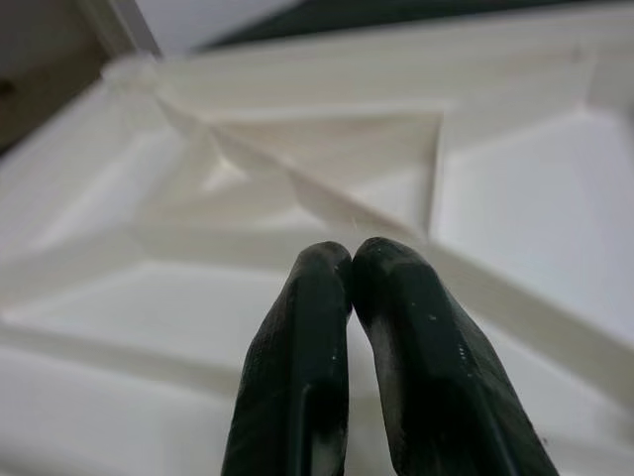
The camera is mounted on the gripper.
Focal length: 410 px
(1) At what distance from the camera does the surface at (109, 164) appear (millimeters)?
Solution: Approx. 258 mm.
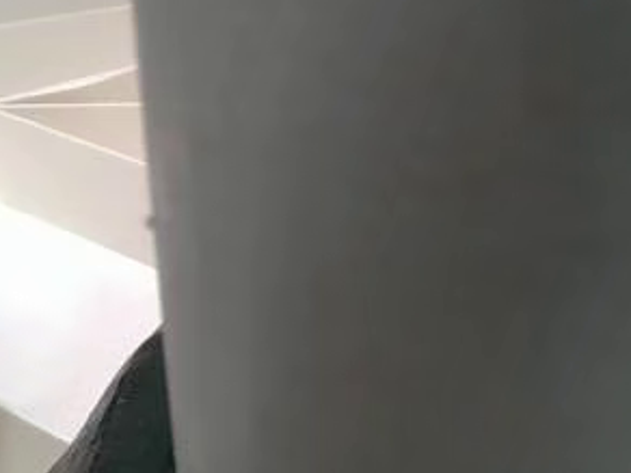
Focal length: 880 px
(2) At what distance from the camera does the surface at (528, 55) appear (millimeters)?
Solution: Approx. 46 mm.
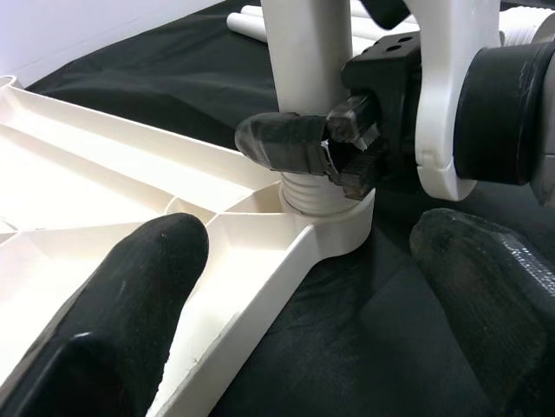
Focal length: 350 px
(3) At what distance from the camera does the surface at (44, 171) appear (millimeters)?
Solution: Approx. 271 mm.
